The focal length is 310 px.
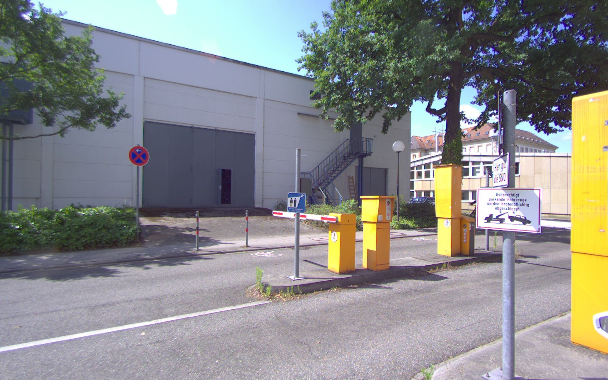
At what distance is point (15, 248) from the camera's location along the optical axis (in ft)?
24.9

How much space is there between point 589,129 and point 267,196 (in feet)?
54.6

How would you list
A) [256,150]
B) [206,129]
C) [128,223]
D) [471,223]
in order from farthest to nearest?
1. [256,150]
2. [206,129]
3. [128,223]
4. [471,223]

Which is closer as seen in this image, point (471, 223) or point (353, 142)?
point (471, 223)

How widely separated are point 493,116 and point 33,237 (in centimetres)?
1003

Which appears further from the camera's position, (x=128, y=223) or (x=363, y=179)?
(x=363, y=179)

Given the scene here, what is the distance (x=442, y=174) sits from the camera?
7.36 metres

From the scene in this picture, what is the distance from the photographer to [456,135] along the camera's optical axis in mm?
15737

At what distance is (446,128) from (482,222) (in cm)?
1516

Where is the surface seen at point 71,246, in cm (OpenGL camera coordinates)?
(-619, -137, -822)

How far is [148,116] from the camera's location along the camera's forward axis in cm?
1544

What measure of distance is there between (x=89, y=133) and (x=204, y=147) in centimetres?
509

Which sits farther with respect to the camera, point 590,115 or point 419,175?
point 419,175

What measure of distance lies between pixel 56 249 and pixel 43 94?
4.08m

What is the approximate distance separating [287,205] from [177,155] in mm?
12868

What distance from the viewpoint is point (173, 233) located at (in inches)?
406

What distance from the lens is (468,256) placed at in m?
7.07

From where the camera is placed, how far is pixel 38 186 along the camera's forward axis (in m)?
13.2

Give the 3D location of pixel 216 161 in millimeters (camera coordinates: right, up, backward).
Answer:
(-4933, 1608, -17143)

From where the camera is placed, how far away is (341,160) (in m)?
20.9

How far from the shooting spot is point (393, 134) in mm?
23745

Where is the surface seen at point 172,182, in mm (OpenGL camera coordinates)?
(-6920, 469, -16074)

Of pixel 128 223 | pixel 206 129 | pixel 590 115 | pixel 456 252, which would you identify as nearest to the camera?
pixel 590 115
